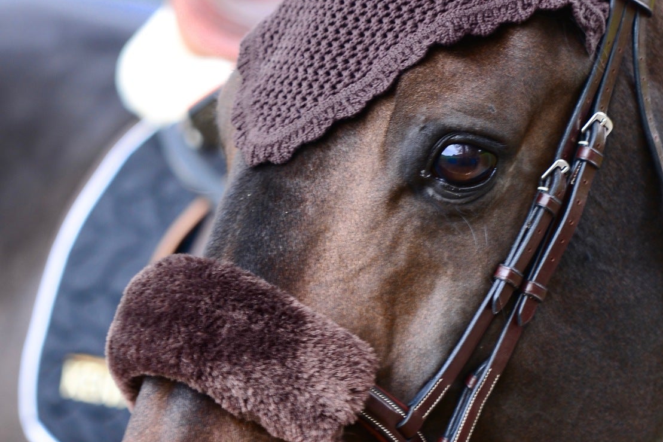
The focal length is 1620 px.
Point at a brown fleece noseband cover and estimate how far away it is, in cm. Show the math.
Pixel: (241, 351)
Opposite edges: (121, 299), (364, 402)
Apparent size = √((364 − 121)² + (402 − 299)²) = 264 px
Real size ≈ 16.4 cm
Depth = focal length × real size / apparent size = 1620 × 16.4 / 264 = 100.6 cm
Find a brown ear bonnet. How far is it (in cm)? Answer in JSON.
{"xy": [384, 8], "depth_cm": 106.2}
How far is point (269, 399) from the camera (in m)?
1.003
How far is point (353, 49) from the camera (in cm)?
105.9
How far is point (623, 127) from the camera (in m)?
1.105
